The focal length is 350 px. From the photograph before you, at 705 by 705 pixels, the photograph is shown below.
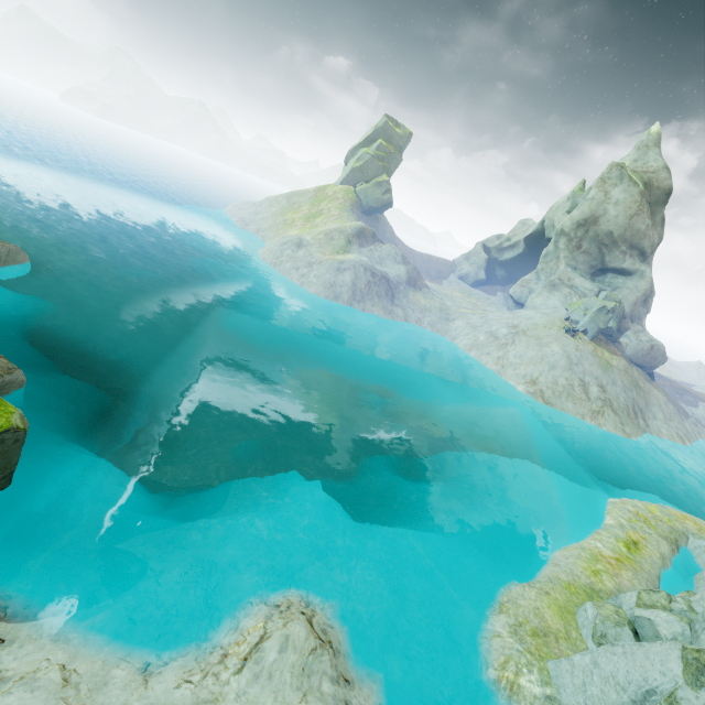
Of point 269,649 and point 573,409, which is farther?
point 573,409

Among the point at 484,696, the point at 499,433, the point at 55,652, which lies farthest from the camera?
the point at 499,433

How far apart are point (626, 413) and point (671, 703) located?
119 feet

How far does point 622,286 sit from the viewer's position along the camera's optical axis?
4584 cm

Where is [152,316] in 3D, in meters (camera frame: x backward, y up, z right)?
(-36.78, 3.74, -20.86)

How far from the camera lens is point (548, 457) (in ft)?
103

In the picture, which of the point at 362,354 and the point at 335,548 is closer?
the point at 335,548

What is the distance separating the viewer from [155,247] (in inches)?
2084

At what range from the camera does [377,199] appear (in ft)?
205

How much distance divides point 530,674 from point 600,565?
8.01 m

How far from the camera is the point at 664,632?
445 inches

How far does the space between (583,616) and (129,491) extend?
17.2m

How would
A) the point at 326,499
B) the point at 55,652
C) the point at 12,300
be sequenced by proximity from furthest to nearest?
1. the point at 12,300
2. the point at 326,499
3. the point at 55,652

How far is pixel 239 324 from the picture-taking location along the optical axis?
34219 mm

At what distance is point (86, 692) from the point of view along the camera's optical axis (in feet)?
22.9

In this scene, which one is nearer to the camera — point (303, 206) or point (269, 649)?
point (269, 649)

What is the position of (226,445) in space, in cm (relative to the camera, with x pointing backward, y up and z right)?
(-2258, -596, -808)

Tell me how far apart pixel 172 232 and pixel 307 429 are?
149ft

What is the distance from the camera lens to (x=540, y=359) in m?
37.7

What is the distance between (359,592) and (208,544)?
5246 mm

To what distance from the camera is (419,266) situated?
2714 inches

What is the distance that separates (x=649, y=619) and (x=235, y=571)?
13726 mm

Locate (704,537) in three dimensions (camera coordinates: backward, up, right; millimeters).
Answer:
(-20938, -10959, 20905)
